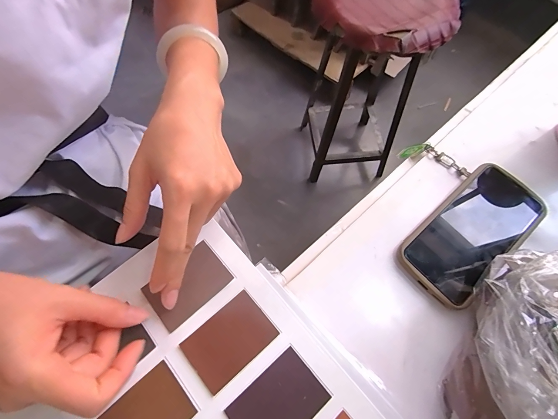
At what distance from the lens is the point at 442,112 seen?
1.313m

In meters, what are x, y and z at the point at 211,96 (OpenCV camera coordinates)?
(-0.057, -0.097, 0.257)

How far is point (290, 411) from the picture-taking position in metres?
0.228

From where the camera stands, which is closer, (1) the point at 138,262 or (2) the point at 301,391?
(2) the point at 301,391

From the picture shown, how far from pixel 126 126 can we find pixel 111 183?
82mm

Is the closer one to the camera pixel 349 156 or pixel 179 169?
pixel 179 169

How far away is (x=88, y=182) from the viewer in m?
0.287

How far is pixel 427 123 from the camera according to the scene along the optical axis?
128.8cm

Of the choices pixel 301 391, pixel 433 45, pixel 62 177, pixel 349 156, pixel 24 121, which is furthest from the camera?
pixel 349 156

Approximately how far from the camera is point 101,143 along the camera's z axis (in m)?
0.312

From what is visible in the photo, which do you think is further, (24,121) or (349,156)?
(349,156)

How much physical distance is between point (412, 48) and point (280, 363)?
0.710 metres

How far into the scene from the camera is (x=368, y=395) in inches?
9.30

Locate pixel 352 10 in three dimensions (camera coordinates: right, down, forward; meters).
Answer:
(0.175, -0.472, 0.718)

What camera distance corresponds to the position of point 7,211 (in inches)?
9.72

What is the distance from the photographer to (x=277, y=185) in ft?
4.019

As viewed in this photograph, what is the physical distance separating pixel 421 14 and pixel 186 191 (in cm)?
79.5

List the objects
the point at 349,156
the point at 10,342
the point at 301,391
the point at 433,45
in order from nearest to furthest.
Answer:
the point at 10,342
the point at 301,391
the point at 433,45
the point at 349,156

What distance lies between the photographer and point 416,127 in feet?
4.252

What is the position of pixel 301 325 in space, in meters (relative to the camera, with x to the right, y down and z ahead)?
(0.019, 0.097, 0.255)

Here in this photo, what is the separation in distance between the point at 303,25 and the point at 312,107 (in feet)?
1.638

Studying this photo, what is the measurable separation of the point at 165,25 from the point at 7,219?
239 millimetres

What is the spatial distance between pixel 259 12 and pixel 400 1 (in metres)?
0.939
